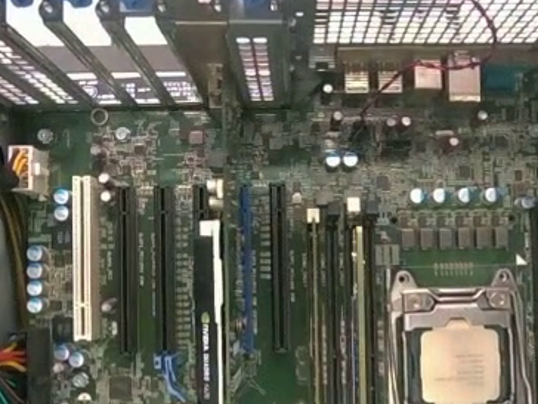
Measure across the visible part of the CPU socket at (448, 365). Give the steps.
Actual size: about 7.3 cm
Edges: (391, 366), (524, 364)
Size in pixels = sqrt((524 - 391)^2 + (366 - 364)^2) = 133 px
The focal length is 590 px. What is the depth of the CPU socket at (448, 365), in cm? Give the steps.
Distance from the camera = focal length * actual size / size in pixels = 590 * 7.3 / 133 = 32.4 cm
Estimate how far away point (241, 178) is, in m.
0.320
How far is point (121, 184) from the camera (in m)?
0.316
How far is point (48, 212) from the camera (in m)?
0.313
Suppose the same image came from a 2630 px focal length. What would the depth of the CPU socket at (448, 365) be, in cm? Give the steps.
Distance from the camera = focal length * actual size / size in pixels = 2630 * 7.3 / 133 = 144.4 cm
